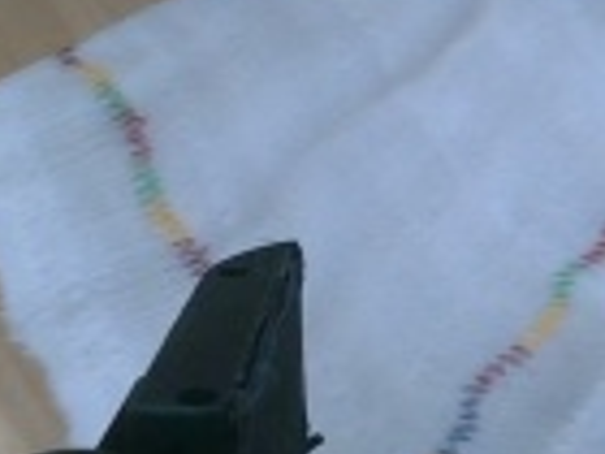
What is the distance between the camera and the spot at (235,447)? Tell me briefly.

I'd say 7.2 cm.

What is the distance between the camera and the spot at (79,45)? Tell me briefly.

I'd say 21.7 cm.

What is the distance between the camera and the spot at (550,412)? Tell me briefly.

I'd say 16.4 cm.

